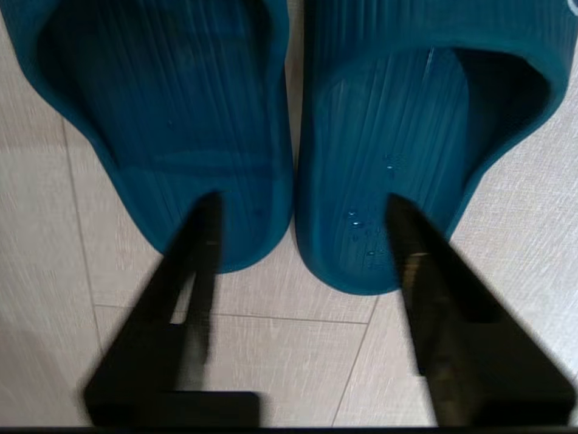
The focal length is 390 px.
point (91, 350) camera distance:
33.0cm
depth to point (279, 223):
23.6cm
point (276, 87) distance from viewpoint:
19.1cm
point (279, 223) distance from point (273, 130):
5.9cm
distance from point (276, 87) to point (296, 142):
3.7cm
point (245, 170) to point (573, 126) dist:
19.4cm
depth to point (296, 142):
21.9cm
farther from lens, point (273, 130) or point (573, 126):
point (573, 126)
